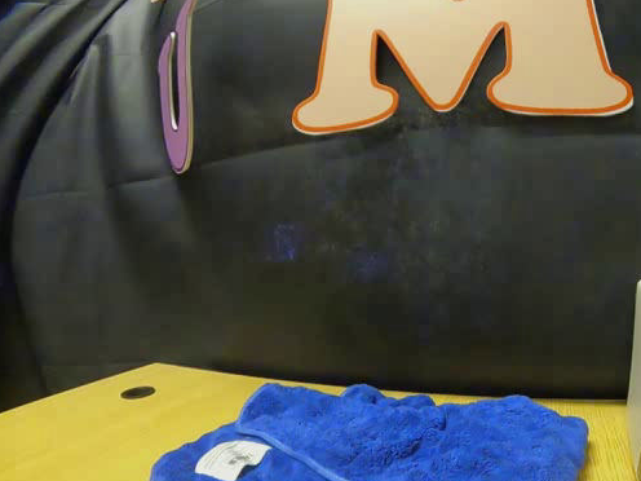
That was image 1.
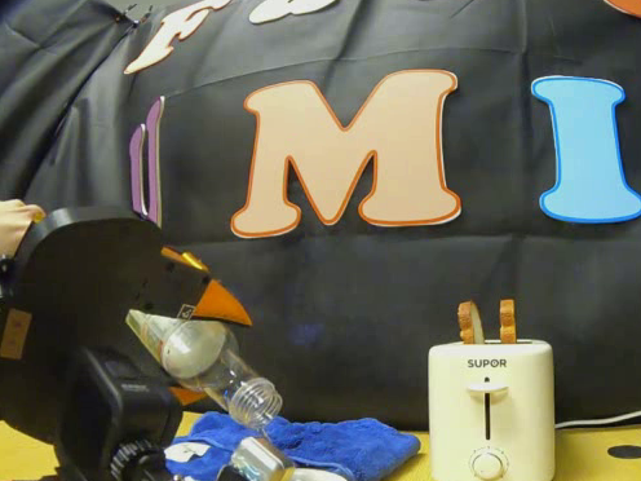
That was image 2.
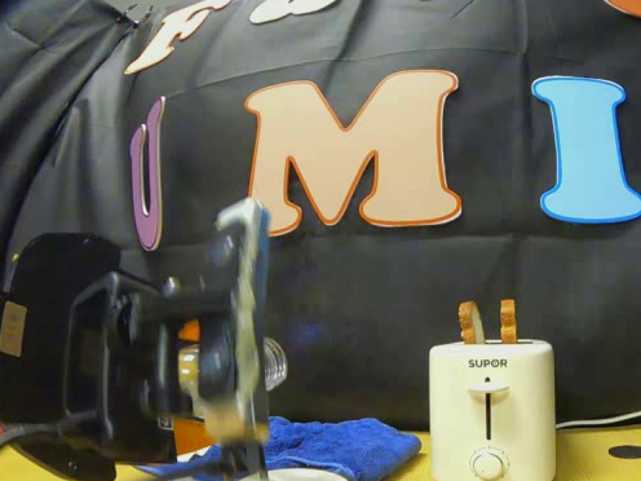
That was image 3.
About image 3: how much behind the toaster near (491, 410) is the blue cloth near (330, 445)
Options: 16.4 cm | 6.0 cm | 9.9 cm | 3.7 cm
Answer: 9.9 cm
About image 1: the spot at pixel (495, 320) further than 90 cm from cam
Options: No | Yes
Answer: No
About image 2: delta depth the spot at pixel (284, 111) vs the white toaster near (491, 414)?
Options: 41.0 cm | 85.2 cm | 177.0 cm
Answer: 41.0 cm
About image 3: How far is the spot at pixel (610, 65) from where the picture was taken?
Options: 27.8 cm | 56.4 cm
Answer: 56.4 cm
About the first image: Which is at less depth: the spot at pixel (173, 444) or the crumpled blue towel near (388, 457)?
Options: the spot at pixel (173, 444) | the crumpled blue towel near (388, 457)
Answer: the crumpled blue towel near (388, 457)
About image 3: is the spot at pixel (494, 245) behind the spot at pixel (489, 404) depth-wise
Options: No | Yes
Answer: Yes
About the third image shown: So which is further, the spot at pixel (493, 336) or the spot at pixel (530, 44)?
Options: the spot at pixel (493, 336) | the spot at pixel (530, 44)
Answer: the spot at pixel (530, 44)
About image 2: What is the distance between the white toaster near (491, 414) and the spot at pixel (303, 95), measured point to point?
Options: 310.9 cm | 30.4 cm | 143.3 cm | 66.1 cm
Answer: 66.1 cm
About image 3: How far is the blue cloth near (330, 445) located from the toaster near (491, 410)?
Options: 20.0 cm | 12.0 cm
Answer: 20.0 cm
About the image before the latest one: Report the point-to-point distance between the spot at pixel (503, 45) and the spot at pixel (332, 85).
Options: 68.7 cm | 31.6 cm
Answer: 31.6 cm
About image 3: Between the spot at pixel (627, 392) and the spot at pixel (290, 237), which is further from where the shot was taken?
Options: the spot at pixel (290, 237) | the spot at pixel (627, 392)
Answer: the spot at pixel (290, 237)
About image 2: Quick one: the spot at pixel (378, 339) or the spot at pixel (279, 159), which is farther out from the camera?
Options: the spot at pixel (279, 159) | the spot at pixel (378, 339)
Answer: the spot at pixel (279, 159)
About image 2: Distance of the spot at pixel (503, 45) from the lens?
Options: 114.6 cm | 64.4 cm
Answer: 64.4 cm
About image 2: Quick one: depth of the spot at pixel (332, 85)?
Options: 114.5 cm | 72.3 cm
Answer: 72.3 cm
